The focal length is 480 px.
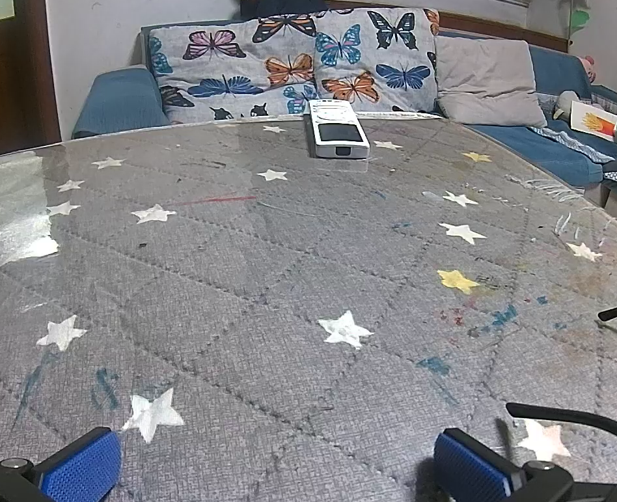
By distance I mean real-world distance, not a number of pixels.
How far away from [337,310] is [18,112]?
2.201 m

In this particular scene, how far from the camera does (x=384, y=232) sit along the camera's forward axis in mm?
286

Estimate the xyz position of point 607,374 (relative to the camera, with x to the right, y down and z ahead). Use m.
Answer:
(0.138, 0.051, 0.185)

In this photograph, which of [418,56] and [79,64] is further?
[418,56]

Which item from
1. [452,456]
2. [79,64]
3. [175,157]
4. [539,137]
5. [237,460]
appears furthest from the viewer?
[539,137]

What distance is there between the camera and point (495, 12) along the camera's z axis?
2768 millimetres

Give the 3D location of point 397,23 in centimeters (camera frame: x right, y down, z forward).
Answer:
(37.5, -95.3, 183.1)

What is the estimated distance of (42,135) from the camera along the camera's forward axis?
177.8 centimetres

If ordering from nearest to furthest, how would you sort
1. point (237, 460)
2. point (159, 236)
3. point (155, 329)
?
point (237, 460)
point (155, 329)
point (159, 236)

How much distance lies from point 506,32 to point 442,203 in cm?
277.6

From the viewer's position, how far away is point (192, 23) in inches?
66.83

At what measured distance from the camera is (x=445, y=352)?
19.5cm

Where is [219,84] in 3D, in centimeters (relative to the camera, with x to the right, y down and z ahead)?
(-30.4, -59.1, 161.6)

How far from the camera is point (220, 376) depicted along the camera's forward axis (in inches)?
6.98

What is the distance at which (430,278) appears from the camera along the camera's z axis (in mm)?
246

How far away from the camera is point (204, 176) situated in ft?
1.170

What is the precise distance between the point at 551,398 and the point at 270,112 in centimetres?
157.1

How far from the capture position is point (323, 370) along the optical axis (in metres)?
0.183

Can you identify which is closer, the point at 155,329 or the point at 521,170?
the point at 155,329

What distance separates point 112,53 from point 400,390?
6.347 feet

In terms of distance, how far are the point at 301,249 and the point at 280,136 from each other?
0.711ft

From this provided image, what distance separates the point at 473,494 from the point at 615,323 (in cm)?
17.1

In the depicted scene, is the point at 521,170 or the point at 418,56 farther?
the point at 418,56
